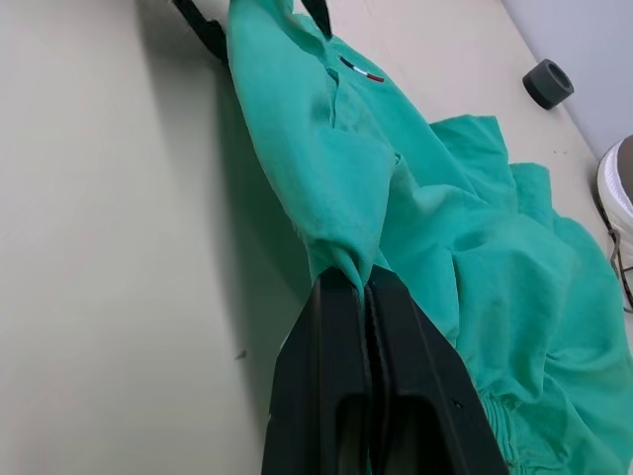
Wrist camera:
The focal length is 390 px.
From where the picture was taken, point (237, 204) is about 20.9 cm away.
Point (371, 347) sits 6.8 cm from the camera.
The camera sees point (482, 228) at a depth of 20.4 cm.
Taking depth into account, point (482, 228) and point (198, 216) are 14.6 cm apart.
Point (198, 216) lies at roughly 19.5 cm from the camera.
